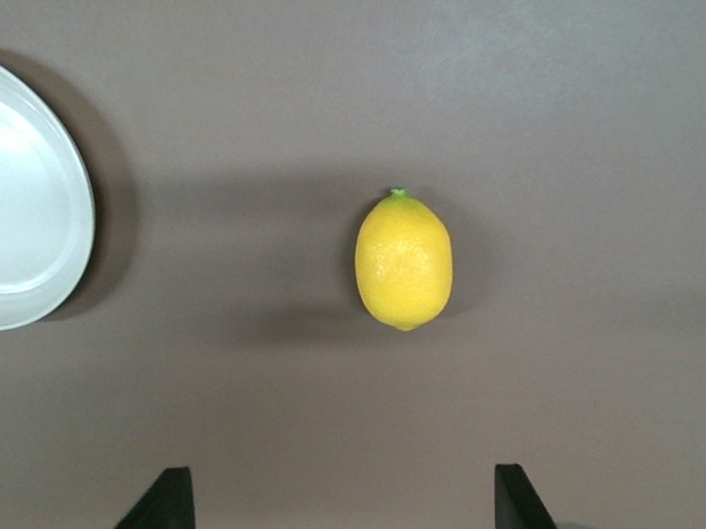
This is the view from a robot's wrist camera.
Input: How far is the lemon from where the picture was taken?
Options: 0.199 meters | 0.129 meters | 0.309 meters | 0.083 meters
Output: 0.309 meters
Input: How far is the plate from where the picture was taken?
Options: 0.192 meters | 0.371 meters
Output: 0.371 meters
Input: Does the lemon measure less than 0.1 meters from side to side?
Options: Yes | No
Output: Yes
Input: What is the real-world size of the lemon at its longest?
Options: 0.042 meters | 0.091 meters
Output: 0.091 meters
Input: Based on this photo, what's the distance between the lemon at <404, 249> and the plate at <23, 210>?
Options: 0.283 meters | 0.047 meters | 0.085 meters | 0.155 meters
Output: 0.283 meters
